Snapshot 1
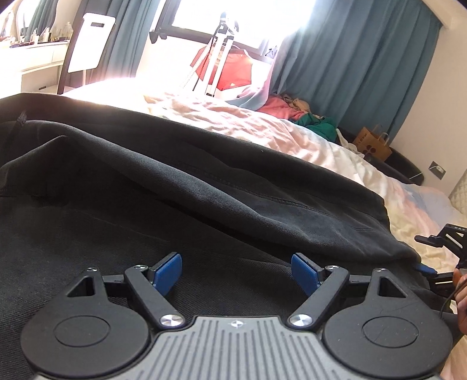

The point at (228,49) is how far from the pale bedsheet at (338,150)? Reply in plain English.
About 3.1ft.
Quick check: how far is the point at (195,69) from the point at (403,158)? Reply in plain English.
Roughly 6.0ft.
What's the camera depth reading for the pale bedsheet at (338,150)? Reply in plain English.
2.4ft from the camera.
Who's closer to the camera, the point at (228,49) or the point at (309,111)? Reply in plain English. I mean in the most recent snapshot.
It's the point at (228,49).
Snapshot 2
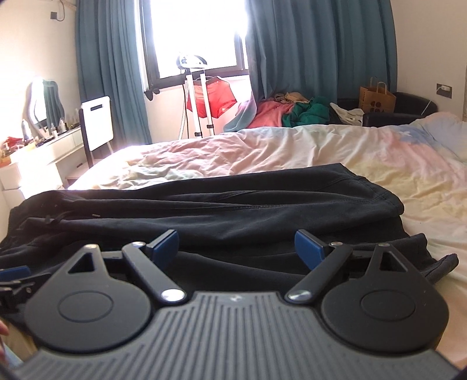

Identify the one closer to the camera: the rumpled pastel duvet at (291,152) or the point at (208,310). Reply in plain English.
That's the point at (208,310).
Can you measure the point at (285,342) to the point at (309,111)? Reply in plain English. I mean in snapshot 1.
I get 5.8ft.
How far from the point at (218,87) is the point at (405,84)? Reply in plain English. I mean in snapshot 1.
roughly 5.8ft
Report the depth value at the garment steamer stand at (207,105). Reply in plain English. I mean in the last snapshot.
Estimated at 4.9ft.
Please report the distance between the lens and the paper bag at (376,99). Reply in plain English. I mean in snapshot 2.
Its depth is about 4.6ft.
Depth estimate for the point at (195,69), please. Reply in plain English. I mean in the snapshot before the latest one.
Close to 3.7ft.
